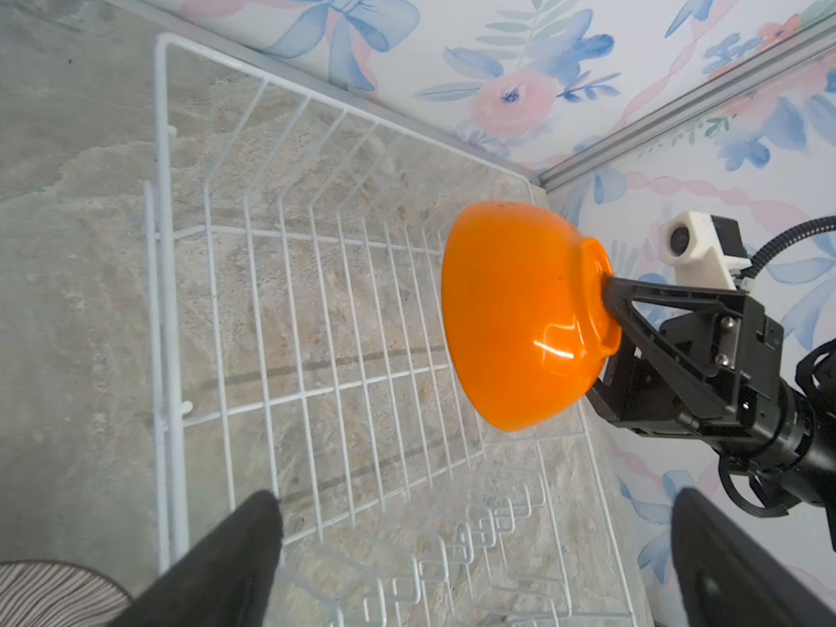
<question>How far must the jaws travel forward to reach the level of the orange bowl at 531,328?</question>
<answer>10.1 centimetres</answer>
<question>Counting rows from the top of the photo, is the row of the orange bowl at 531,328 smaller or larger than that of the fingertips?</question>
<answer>Smaller</answer>
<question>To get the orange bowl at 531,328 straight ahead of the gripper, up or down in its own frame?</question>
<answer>Down</answer>
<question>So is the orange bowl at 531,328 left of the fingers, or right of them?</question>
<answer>Right</answer>
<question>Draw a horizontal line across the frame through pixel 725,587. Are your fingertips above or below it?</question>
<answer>Above</answer>
